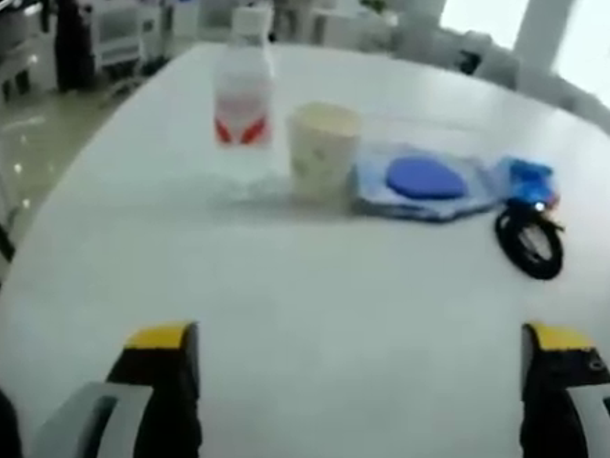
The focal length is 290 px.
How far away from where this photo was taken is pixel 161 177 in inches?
11.70

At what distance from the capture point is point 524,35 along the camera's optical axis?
186.2cm

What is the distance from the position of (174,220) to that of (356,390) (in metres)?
0.207

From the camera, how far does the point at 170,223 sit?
0.829 ft

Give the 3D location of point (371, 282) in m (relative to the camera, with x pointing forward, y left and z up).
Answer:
(0.229, -0.052, -0.044)

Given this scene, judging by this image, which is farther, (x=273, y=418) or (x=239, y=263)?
(x=239, y=263)

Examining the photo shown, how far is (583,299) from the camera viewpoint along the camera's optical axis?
21.4 cm

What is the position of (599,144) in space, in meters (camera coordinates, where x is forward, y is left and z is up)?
(0.801, -1.349, 0.373)

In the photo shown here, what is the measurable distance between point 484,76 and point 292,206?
89.32 inches

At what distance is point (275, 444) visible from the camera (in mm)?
138

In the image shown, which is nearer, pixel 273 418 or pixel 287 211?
pixel 273 418

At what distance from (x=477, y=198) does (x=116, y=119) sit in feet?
1.815

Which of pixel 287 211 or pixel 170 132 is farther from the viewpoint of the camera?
pixel 170 132

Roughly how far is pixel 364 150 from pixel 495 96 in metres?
0.886

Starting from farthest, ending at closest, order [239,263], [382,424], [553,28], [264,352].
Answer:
[553,28] → [239,263] → [264,352] → [382,424]

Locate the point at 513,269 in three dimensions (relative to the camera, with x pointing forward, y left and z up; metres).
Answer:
(0.246, -0.212, -0.046)

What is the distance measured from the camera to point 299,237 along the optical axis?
258mm

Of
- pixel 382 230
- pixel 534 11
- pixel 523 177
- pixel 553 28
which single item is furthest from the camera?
pixel 534 11

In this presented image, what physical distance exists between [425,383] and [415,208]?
17.8cm

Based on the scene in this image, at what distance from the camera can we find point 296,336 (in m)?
0.192

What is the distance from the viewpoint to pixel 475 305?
21.6 cm

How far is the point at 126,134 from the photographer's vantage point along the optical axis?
1.175 feet

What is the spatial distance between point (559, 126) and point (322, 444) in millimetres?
1288
